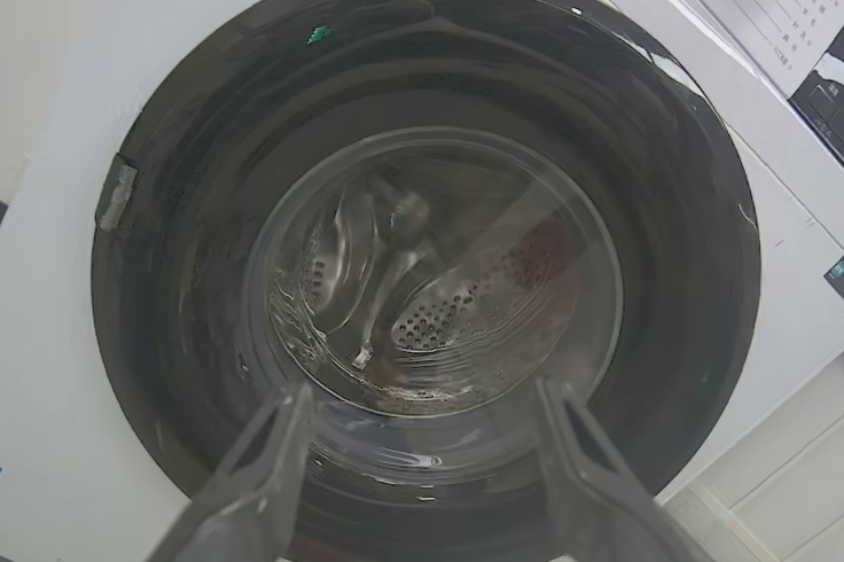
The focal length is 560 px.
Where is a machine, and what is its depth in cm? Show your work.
Location: (413, 187)
Endpoints: (51, 111), (775, 407)
Span in pixels = √((775 - 51)² + (407 - 111)²) = 782 px
Physical span ≈ 63.3 cm
Depth = focal length × physical span / span in pixels = 560 × 63.3 / 782 = 45.3 cm
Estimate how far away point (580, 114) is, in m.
0.373
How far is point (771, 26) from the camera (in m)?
0.386
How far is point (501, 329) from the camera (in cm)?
52.2
